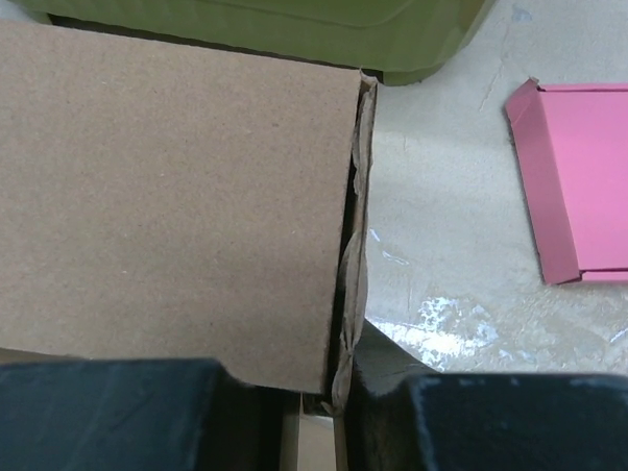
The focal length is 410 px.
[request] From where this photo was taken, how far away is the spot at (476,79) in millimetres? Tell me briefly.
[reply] Maybe 292 millimeters.
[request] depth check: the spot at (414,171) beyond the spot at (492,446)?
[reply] Yes.
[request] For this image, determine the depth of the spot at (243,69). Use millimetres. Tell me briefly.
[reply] That's 77 millimeters.
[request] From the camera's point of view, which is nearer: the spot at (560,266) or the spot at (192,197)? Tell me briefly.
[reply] Pretty sure it's the spot at (192,197).
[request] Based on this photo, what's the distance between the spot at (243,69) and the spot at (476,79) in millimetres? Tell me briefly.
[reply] My estimate is 264 millimeters.
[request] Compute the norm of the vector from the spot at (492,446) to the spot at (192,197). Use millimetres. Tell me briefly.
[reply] About 55 millimeters.
